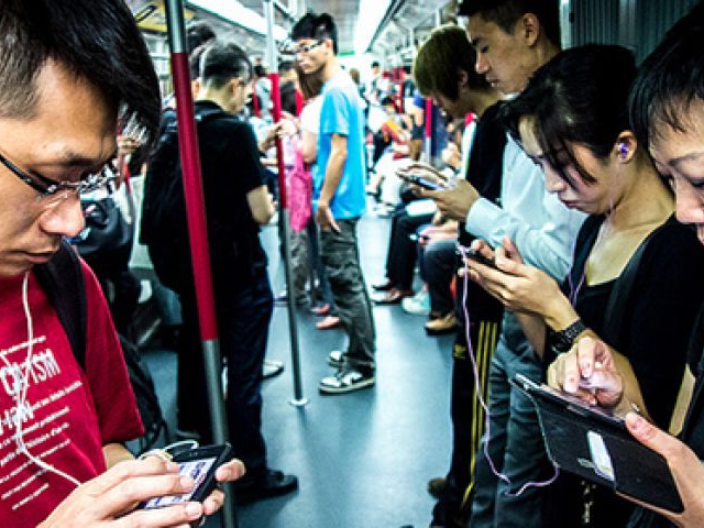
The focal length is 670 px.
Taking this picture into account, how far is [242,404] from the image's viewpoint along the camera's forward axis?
2990mm

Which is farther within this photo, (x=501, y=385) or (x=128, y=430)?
(x=501, y=385)

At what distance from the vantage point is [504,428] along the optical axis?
7.44 feet

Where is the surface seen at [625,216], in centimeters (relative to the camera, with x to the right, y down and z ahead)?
(63, -11, 159)

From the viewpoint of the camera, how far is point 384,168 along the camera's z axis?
881 cm

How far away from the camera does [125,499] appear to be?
0.85 m

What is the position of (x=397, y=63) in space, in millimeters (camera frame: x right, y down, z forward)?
(993, -4389, 14679)

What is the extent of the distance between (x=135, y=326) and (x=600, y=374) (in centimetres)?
404

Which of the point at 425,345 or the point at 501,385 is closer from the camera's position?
the point at 501,385

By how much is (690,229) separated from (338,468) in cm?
225

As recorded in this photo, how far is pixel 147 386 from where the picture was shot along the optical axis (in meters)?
2.86

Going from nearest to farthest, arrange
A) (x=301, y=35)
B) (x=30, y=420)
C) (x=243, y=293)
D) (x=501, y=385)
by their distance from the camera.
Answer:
1. (x=30, y=420)
2. (x=501, y=385)
3. (x=243, y=293)
4. (x=301, y=35)

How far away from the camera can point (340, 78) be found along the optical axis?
3.87m

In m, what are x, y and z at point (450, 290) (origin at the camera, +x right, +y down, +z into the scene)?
(0.72, 0.20, 4.96)

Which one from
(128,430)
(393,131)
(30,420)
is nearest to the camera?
(30,420)

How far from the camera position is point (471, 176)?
8.35 feet

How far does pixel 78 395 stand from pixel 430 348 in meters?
3.76

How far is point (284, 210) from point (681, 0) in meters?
2.04

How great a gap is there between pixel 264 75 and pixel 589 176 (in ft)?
24.3

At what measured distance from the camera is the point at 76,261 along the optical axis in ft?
3.84

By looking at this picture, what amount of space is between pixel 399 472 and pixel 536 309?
1.81m

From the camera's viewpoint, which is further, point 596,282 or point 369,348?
point 369,348

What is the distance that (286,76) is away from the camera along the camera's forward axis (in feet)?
22.3
